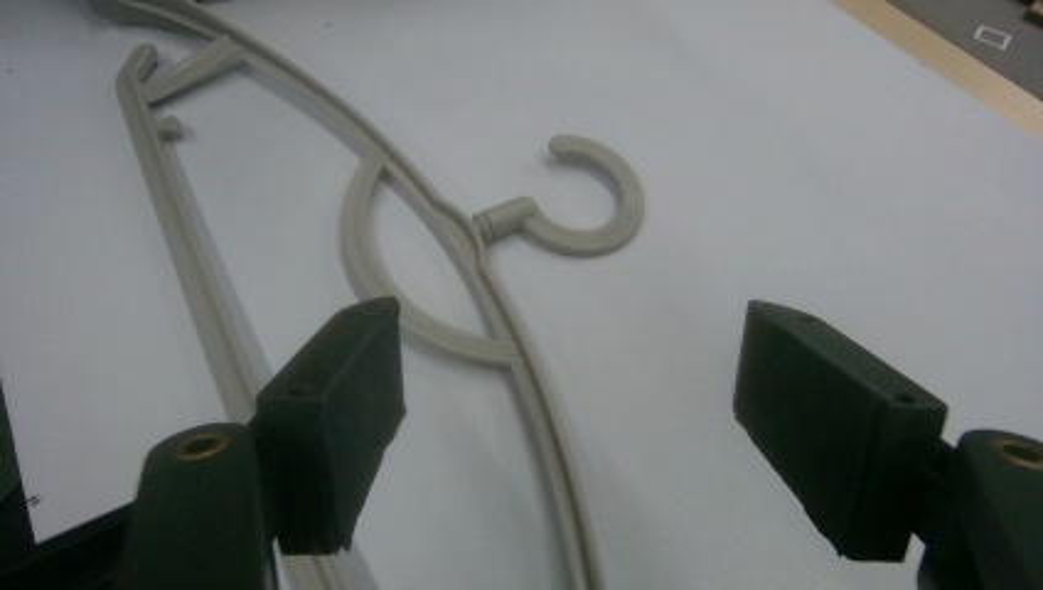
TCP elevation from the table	8.5cm
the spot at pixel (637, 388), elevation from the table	0.0cm
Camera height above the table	18.4cm
